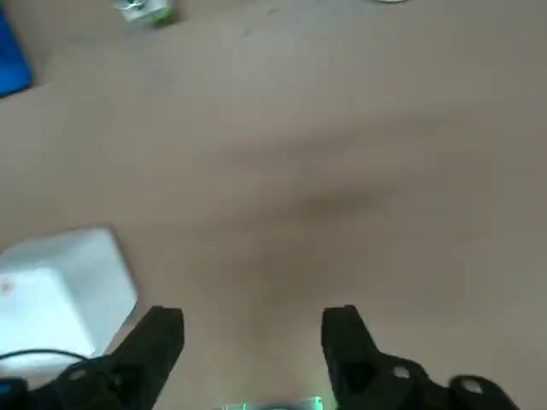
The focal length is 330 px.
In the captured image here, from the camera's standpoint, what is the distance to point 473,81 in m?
0.381

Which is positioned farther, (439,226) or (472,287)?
(472,287)

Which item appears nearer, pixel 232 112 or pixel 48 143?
pixel 232 112

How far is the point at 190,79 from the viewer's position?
400mm

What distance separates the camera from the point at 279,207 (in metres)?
0.452

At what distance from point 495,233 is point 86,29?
581 mm

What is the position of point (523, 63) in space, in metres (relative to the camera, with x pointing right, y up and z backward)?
(0.280, 0.165, -0.372)

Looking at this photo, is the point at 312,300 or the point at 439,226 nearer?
the point at 439,226

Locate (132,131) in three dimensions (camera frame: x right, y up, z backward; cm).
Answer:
(-18.6, 10.1, -42.7)

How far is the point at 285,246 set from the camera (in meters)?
0.474

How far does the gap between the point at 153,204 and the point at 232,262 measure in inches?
5.48

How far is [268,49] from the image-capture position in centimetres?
38.3

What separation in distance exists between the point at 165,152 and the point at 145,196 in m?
0.072

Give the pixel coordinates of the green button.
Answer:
(148, 10)

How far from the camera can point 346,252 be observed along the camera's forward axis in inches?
18.54

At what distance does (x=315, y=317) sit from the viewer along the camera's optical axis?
514 millimetres

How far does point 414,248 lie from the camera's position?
0.462 m

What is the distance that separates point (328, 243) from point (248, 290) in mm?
144
